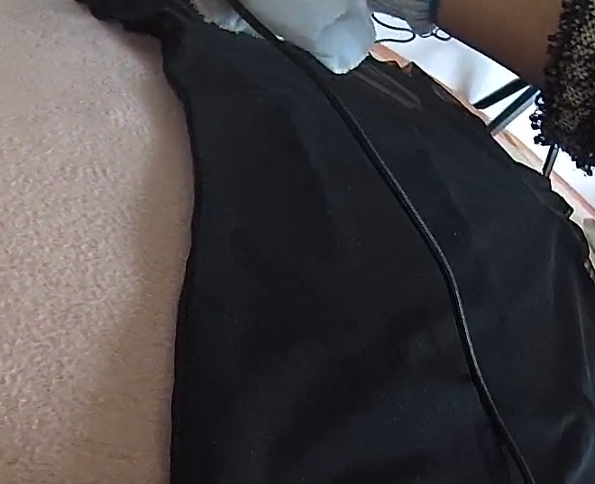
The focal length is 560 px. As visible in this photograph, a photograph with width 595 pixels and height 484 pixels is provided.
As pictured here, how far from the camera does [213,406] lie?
14.8 cm

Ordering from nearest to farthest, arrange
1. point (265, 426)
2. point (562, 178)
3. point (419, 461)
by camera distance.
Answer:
point (265, 426) < point (419, 461) < point (562, 178)

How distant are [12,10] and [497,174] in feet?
1.329

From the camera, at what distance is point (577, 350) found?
0.329m

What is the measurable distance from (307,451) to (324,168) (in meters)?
0.166

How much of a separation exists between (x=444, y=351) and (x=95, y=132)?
175 millimetres

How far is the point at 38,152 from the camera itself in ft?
0.645

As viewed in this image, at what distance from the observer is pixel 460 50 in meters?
0.701

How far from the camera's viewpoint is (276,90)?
32.9cm

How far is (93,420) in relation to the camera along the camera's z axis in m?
0.132

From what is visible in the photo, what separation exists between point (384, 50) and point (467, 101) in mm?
164

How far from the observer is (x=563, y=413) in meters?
0.260

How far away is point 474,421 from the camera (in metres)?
0.212

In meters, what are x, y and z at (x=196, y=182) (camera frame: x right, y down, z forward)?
(-0.041, -0.025, 0.228)

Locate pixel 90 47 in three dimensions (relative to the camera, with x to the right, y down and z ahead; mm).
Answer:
(-106, -114, 284)

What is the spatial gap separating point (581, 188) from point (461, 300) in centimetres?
76.1

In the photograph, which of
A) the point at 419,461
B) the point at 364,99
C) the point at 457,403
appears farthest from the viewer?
the point at 364,99

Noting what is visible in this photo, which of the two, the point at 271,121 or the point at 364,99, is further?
the point at 364,99

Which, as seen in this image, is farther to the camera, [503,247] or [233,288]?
[503,247]

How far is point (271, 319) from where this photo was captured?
7.38 inches

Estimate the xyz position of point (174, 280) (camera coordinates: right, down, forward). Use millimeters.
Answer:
(-41, 13, 184)

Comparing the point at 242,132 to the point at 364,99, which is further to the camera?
the point at 364,99

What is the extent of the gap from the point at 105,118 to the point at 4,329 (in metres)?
0.128
